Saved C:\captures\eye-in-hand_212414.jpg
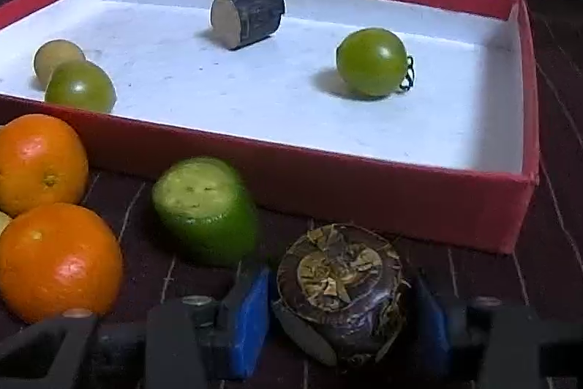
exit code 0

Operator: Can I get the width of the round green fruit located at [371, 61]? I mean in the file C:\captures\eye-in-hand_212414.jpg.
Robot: 3.4 centimeters
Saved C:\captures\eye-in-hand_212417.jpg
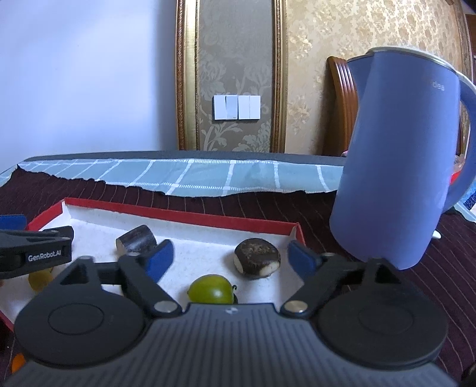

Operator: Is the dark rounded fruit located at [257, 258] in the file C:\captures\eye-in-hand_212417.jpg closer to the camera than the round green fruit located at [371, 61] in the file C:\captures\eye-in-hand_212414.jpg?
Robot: Yes
